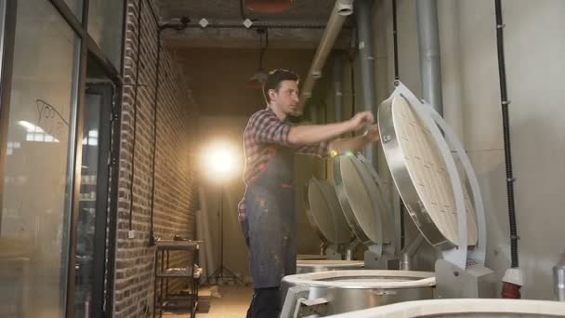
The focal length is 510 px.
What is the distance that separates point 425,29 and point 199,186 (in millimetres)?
6895

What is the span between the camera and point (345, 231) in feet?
13.6

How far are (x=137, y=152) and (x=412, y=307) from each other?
3.69m

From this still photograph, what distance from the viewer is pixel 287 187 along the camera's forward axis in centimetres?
223

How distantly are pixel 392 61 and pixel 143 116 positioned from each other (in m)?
2.28

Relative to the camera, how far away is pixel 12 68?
2174mm

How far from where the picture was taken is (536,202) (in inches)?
76.8

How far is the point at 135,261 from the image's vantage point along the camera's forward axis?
435 cm

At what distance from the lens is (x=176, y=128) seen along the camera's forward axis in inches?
276

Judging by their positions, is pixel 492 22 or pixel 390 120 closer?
pixel 390 120

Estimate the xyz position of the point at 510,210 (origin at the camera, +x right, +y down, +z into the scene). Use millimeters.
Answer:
(901, 204, 2006)

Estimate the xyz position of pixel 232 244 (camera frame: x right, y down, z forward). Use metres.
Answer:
(-0.91, 1.56, 9.31)

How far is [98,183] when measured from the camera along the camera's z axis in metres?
3.86

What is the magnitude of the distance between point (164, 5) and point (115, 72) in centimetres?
171

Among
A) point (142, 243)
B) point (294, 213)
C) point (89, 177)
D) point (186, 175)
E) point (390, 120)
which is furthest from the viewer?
point (186, 175)

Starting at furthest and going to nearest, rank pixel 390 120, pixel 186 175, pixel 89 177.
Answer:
1. pixel 186 175
2. pixel 89 177
3. pixel 390 120

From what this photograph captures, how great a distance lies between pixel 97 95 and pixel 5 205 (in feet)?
6.19

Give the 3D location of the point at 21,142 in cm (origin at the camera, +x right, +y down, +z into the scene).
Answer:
(-118, -7, 231)

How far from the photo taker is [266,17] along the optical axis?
18.3 ft

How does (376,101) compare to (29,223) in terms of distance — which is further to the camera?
(376,101)

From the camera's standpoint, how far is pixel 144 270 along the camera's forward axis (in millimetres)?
4754

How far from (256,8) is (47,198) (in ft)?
5.58

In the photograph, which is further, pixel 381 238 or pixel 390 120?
pixel 381 238
